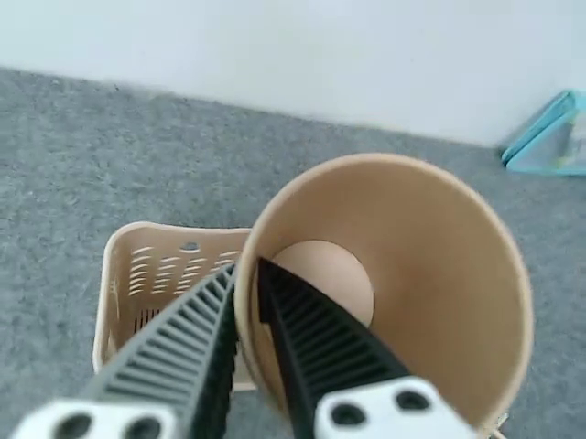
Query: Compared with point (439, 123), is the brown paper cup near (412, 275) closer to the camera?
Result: yes
